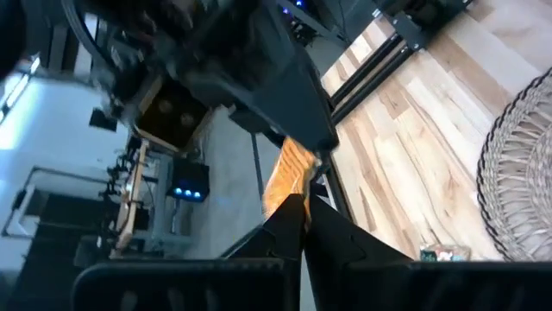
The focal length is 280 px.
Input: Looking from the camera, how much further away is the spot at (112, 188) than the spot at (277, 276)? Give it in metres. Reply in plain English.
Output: Roughly 4.00 meters.
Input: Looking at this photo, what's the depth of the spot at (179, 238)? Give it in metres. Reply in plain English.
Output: 3.56 meters, roughly.
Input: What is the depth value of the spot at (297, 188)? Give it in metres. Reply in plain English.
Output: About 0.11 meters.
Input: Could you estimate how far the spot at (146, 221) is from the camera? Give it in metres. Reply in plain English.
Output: Around 3.50 meters.
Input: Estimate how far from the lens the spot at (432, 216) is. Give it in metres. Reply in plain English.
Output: Its depth is about 0.48 meters.
